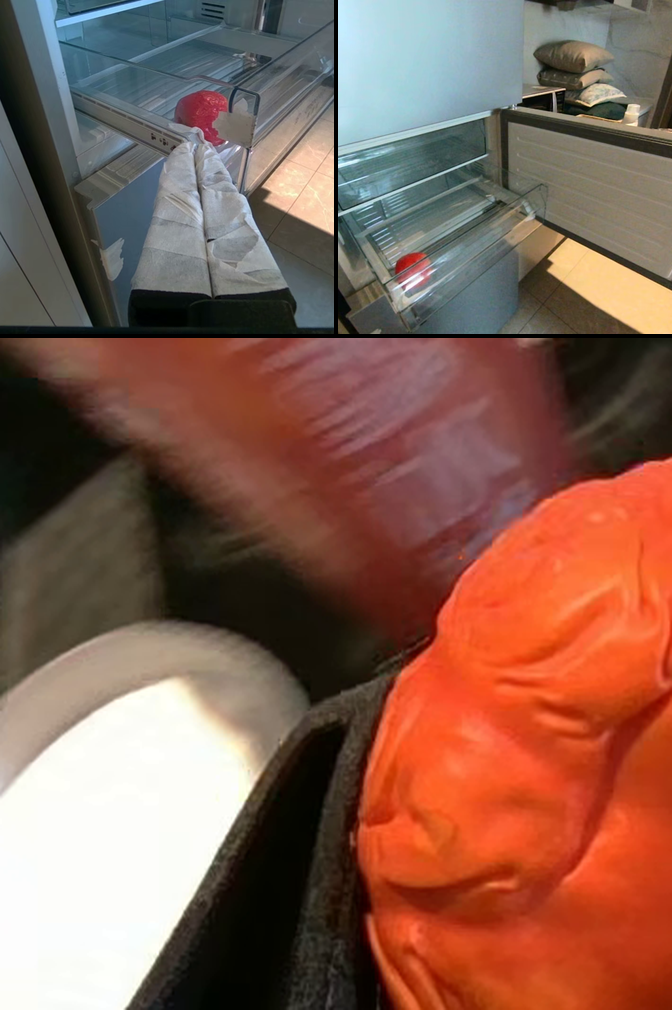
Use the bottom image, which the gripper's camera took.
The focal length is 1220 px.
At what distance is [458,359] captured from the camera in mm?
213

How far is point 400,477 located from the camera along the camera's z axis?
0.731ft

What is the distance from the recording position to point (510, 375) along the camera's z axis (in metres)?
0.23

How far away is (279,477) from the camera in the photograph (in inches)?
8.64

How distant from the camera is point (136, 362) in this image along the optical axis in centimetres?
19.4
